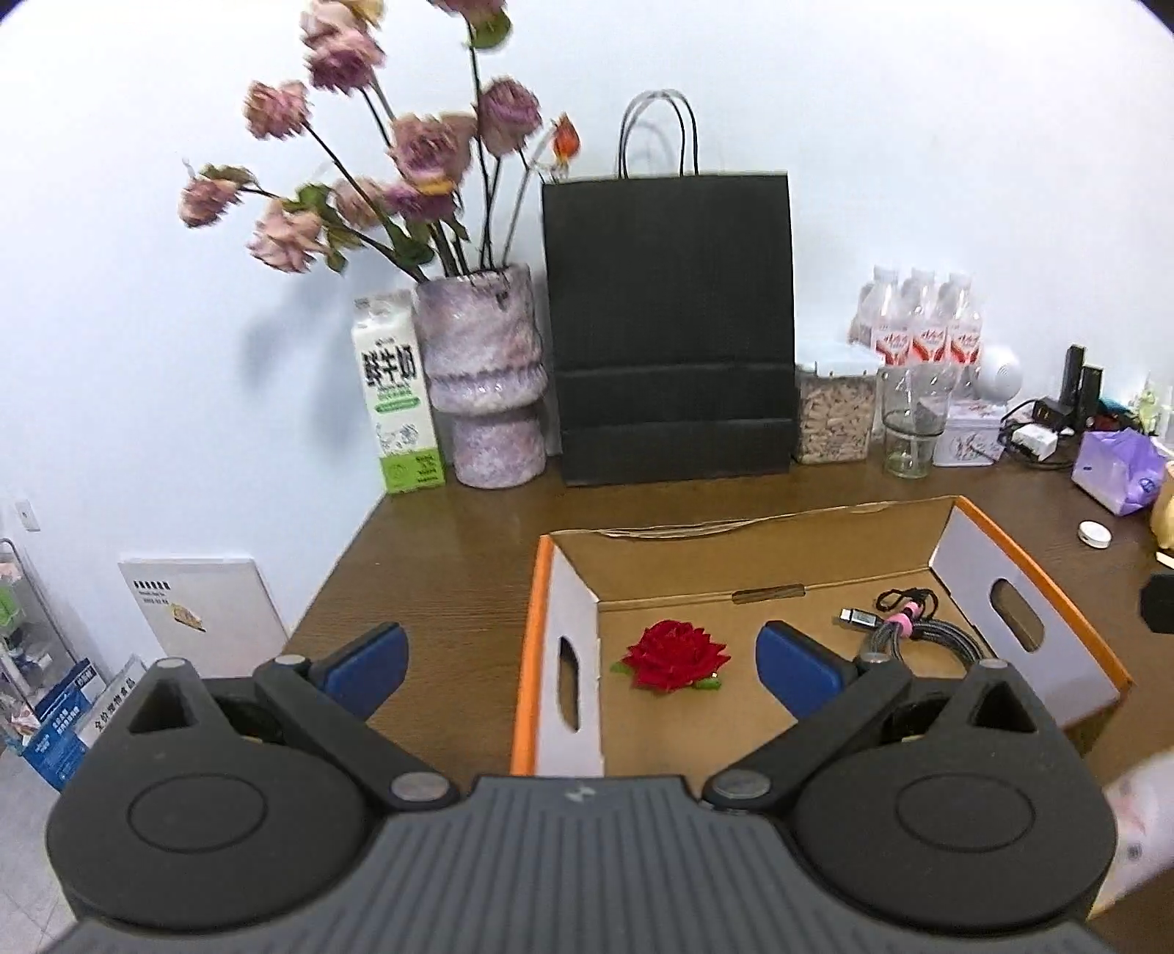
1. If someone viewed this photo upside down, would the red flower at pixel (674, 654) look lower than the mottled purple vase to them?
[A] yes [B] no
B
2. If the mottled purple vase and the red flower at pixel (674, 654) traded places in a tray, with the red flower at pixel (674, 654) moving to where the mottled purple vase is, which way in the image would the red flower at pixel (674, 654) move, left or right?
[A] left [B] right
A
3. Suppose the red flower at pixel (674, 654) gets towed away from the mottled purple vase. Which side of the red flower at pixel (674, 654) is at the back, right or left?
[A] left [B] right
A
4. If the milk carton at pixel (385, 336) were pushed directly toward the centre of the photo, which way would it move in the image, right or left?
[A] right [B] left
A
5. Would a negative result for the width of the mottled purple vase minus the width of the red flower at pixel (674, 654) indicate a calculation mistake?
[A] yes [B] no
A
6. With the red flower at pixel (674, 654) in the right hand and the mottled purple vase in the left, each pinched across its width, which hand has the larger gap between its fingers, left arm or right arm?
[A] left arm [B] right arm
A
